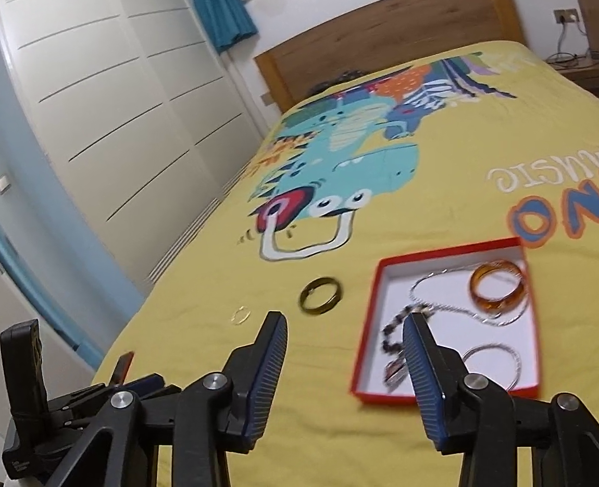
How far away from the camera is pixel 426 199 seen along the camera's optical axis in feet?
1.865

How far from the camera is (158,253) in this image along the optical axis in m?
1.339

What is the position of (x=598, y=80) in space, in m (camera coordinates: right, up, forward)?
(1.409, 0.803, 0.880)

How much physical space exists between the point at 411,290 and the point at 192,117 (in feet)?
5.349

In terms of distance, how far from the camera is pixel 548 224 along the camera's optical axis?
0.361 metres

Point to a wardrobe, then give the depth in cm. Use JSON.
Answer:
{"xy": [119, 101], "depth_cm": 121.7}

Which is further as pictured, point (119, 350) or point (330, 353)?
point (119, 350)

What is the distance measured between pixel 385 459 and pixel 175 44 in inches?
82.41

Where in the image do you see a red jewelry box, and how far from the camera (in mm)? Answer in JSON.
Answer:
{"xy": [364, 367], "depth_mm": 358}

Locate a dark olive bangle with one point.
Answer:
(320, 295)

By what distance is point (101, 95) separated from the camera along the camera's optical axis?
3.717 ft

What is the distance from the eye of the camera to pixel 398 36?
143.5 centimetres

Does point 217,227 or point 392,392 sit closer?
point 392,392

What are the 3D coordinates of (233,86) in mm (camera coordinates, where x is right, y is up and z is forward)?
(-490, 1076, 2008)

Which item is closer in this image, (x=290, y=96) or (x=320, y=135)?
(x=320, y=135)

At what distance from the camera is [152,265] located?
1302 mm

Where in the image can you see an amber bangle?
(499,290)

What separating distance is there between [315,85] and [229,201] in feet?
3.435

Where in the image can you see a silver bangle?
(494, 362)

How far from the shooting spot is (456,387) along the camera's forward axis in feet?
0.238

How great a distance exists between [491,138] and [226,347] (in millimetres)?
737

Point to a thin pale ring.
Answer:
(241,313)

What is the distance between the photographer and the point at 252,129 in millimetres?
2133
